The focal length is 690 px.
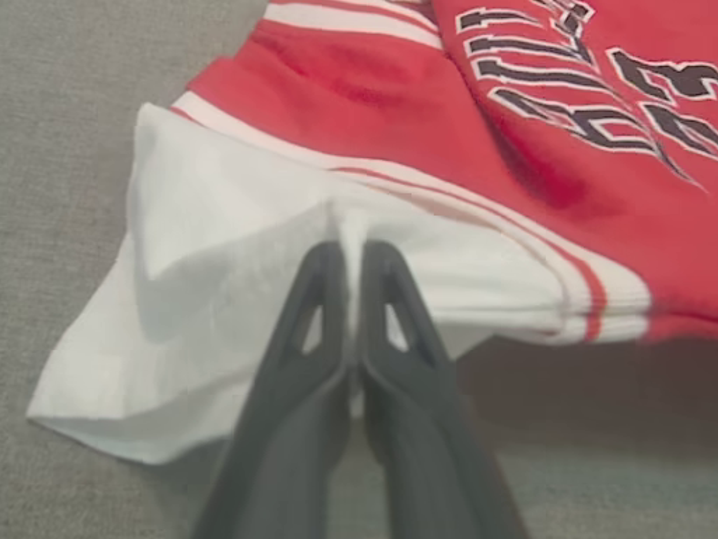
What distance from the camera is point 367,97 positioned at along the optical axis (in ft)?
0.758

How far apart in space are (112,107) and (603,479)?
7.46 inches

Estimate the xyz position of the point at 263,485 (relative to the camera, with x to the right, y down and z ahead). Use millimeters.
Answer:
(-9, 20, 67)

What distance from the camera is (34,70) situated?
9.16 inches

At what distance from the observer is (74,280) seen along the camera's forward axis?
190mm

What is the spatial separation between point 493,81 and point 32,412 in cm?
16.8

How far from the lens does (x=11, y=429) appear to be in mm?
168

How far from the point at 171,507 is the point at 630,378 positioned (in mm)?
133

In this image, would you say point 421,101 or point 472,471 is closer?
point 472,471

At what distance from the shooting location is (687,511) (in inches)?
7.48

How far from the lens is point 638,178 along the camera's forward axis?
205mm

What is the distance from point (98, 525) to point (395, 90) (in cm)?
15.4

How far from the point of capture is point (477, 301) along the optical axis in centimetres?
12.4

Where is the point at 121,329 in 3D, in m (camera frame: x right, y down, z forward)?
(-0.059, 0.015, 0.175)

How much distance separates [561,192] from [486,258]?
8.1cm

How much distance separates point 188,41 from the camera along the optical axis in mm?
258

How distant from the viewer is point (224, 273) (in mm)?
144

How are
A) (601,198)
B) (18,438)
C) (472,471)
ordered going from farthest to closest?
1. (601,198)
2. (18,438)
3. (472,471)

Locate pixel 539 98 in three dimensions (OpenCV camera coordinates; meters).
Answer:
(0.060, -0.056, 0.224)

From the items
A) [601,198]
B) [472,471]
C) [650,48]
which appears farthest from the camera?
[650,48]

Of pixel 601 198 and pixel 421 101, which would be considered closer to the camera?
pixel 601 198

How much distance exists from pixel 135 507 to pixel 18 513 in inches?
1.00

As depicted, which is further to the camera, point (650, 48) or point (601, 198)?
point (650, 48)
